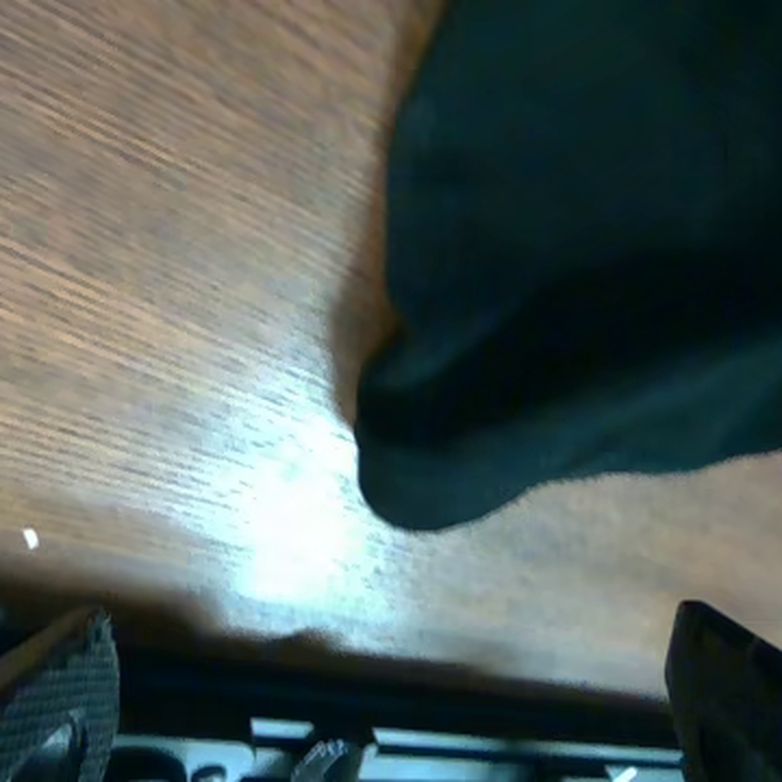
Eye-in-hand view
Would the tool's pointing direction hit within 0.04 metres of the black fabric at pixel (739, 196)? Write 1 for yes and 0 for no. 0
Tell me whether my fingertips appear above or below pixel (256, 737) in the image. above
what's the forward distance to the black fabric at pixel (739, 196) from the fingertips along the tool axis ~8.6 centimetres
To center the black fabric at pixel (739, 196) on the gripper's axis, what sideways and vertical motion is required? right by 7.6 centimetres; up by 4.3 centimetres
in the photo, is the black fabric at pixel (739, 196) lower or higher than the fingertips higher
